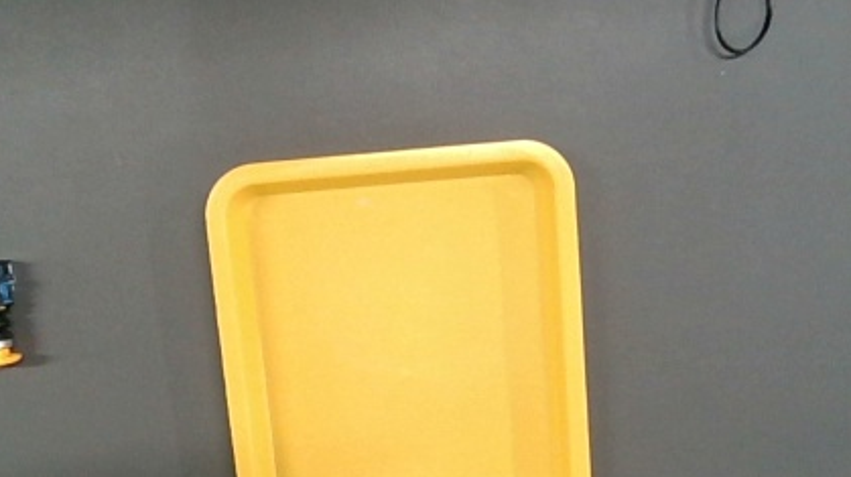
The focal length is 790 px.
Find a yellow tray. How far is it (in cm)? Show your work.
Location: (397, 289)
Edges: (226, 386), (582, 355)
Apparent size = √((582 - 226)² + (386 - 355)²) = 357 px
Real size ≈ 26.5 cm
Depth = focal length · real size / apparent size = 790 · 26.5 / 357 = 58.6 cm
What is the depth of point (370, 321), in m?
0.603
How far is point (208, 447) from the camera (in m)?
0.618
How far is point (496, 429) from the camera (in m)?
0.617
